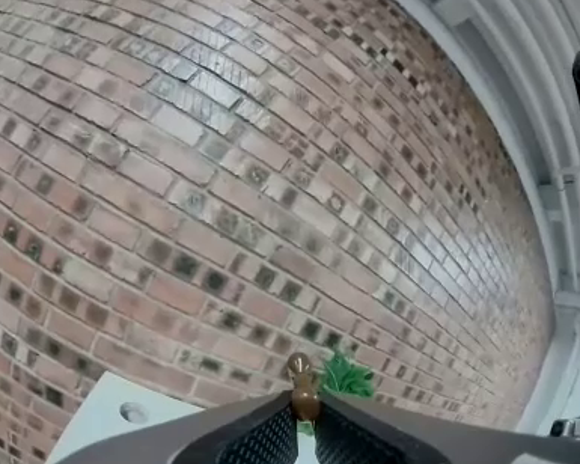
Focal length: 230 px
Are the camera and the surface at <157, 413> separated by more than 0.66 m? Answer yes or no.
no
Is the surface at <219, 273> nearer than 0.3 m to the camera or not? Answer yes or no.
no
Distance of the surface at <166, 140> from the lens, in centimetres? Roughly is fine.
It's roughly 45 cm from the lens.
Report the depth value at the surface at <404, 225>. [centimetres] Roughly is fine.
Estimated at 65 cm.
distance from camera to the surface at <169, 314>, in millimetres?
Somewhere near 418 mm.
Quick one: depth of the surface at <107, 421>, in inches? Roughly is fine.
Its depth is about 9 in.
